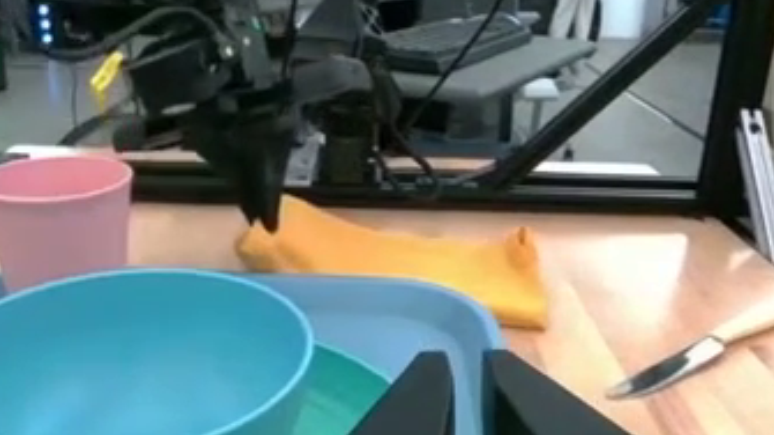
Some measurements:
If the end effector wanted to touch the bowl @ 100,396, how should it shift along each of its own axes?

14.4 cm left, 12.9 cm down and 20.3 cm forward from the fingertips.

How distant is the tray @ 384,318 from the gripper fingertips?

Around 39.1 cm to the tray @ 384,318.

